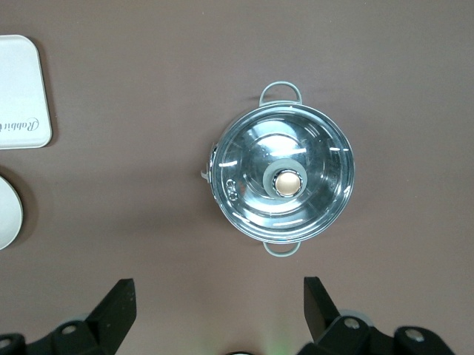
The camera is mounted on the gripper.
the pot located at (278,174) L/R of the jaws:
right
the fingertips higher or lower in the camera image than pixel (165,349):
higher
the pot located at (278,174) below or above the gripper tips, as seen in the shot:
above
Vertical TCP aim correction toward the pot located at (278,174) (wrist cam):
up
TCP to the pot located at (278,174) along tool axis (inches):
11
